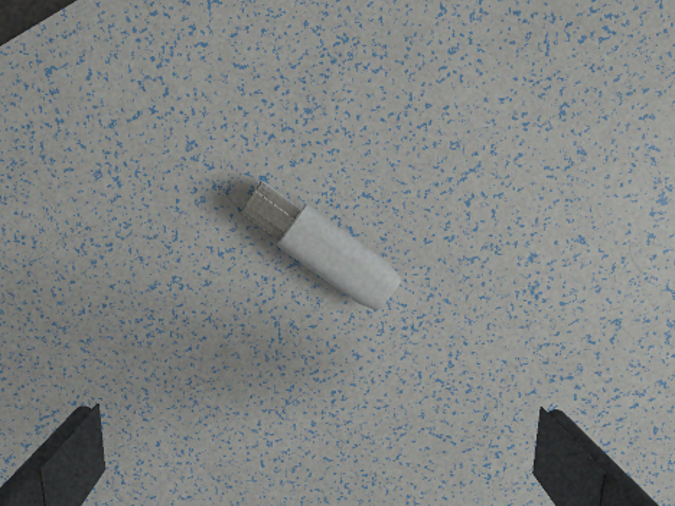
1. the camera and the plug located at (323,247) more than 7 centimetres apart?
Yep.
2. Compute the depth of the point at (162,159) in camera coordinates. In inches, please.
6.1 inches.
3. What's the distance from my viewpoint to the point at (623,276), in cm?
16.4 centimetres.
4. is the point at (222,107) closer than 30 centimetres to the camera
Yep.
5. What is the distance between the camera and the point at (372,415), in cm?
17.1 centimetres.
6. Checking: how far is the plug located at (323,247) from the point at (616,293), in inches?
3.9 inches.
